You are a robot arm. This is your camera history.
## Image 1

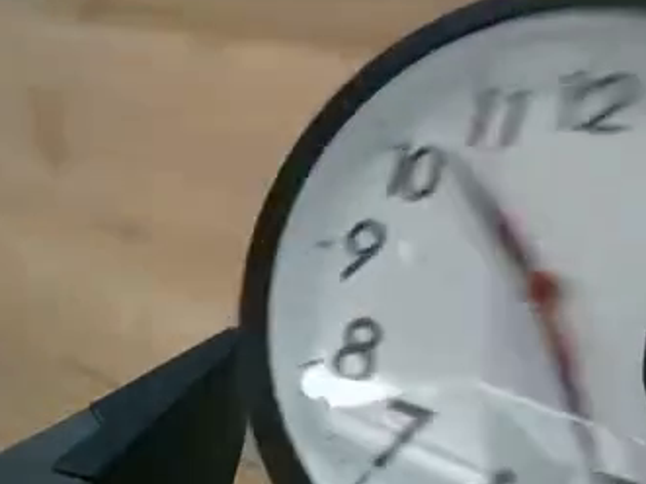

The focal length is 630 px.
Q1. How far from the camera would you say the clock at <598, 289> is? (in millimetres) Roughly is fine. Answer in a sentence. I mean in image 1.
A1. The photo places the clock at <598, 289> at a depth of 187 millimetres.

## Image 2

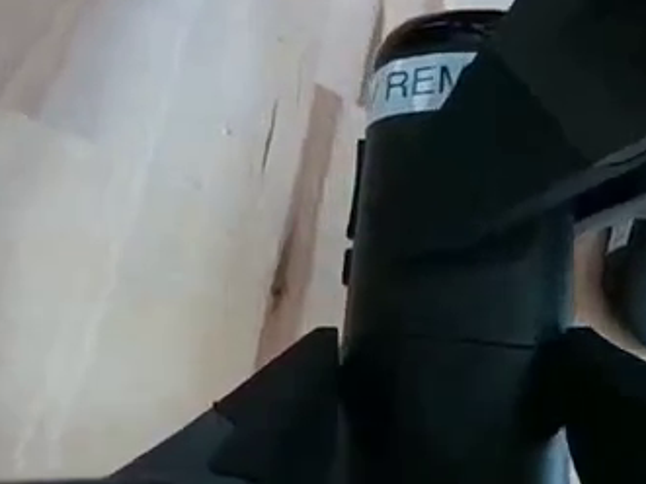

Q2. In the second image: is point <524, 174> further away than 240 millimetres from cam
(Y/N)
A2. N

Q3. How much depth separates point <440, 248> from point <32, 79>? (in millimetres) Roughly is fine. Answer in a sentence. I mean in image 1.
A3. Taking point <440, 248> as the reference, point <32, 79> is farther away by 181 millimetres.

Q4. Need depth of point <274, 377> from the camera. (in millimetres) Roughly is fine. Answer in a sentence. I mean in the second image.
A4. From the lens, point <274, 377> is about 85 millimetres away.

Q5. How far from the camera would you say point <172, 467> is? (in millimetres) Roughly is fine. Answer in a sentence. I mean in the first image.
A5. Point <172, 467> is at a depth of 78 millimetres.

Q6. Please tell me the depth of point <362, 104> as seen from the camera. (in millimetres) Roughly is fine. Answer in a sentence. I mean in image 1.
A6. The distance between the lens and point <362, 104> is 222 millimetres.

